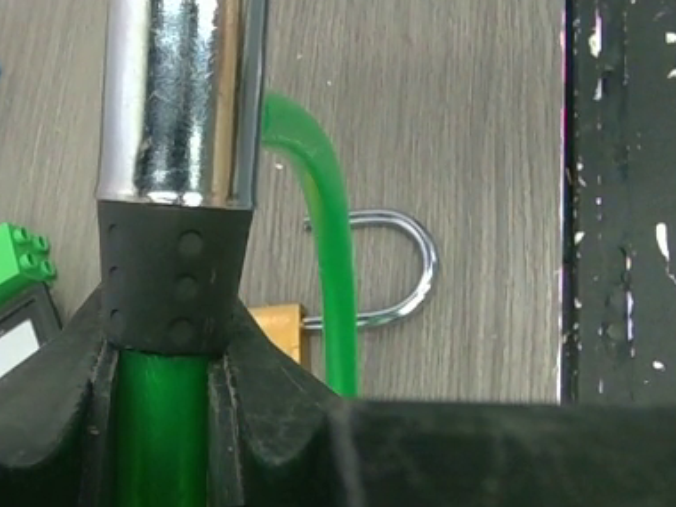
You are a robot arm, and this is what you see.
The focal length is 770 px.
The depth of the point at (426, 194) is 36 cm.
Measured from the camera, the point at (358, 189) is 37 cm away.
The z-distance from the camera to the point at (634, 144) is 34 cm.
